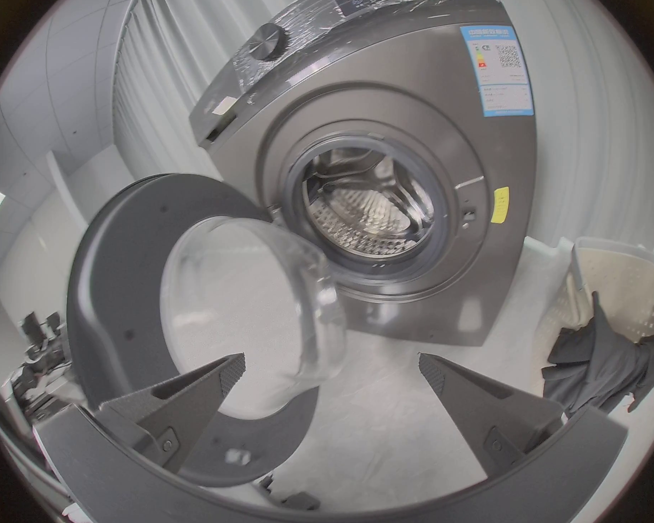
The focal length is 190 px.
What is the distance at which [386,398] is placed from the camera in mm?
466

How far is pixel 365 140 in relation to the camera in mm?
229

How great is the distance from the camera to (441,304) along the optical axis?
1.250 feet

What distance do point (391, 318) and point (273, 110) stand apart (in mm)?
556

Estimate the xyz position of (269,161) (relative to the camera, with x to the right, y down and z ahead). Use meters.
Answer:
(-0.109, -0.192, 0.320)

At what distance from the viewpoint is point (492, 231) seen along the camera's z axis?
22.5 centimetres

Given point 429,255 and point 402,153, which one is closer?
point 402,153

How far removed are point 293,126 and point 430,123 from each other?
20.0 centimetres

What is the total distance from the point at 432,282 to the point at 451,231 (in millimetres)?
127

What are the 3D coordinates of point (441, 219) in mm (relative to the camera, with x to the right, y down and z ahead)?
(180, -67, 261)

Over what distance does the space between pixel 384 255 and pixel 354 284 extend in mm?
106

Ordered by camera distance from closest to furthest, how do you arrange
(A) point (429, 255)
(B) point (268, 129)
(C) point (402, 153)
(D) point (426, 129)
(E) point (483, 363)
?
(D) point (426, 129)
(C) point (402, 153)
(B) point (268, 129)
(A) point (429, 255)
(E) point (483, 363)

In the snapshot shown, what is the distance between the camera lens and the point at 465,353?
17.78 inches

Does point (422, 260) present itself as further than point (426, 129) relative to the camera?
Yes

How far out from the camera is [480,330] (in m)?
0.384

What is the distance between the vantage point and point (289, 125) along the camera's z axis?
0.254 metres

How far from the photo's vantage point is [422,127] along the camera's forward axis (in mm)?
187

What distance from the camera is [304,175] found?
0.333 m

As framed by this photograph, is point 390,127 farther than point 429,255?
No

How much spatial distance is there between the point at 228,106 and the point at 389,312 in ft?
1.964

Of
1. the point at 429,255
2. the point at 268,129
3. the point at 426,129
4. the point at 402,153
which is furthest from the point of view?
the point at 429,255

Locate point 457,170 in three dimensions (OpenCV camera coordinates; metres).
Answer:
(0.175, -0.123, 0.203)

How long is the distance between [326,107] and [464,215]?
0.841ft
